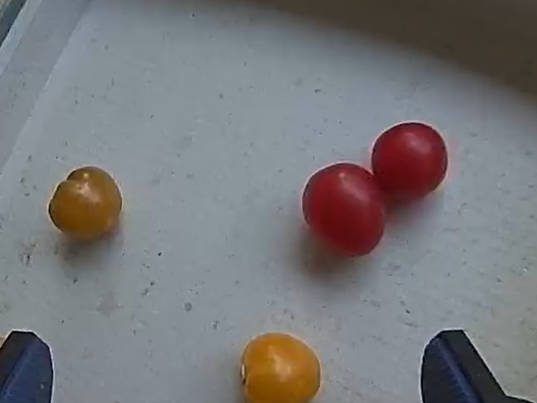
Operator: Which of the orange-yellow tomato located at [279, 372] or the red tomato located at [346, 210] sits with a smaller gap to the image's lower border?
Robot: the orange-yellow tomato
Operator: If fog creeps into the image from the bottom edge, which of the orange-yellow tomato located at [279, 372] or the red tomato located at [346, 210] is swallowed first?
Robot: the orange-yellow tomato
